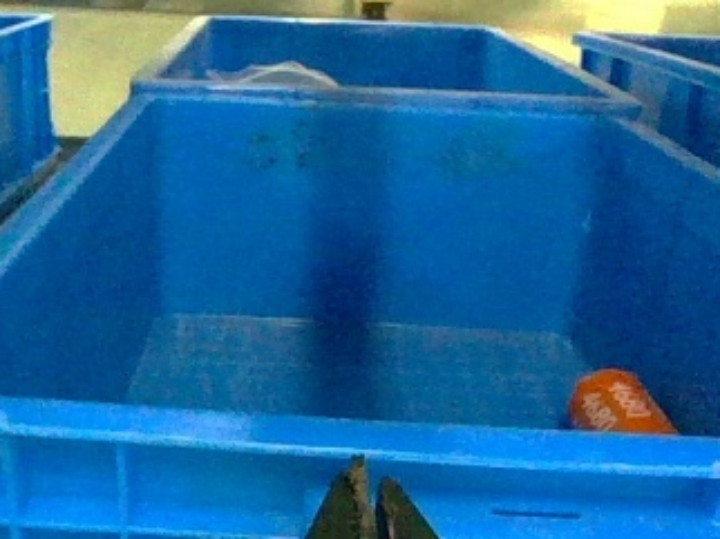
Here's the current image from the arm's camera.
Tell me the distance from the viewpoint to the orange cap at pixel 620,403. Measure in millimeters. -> 476 millimeters.
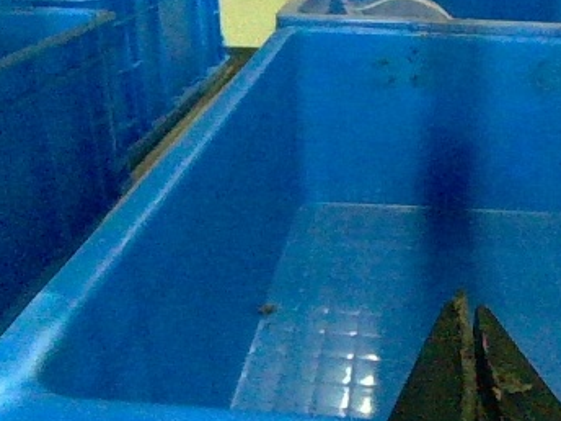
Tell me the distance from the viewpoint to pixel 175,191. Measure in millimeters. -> 274 millimeters.
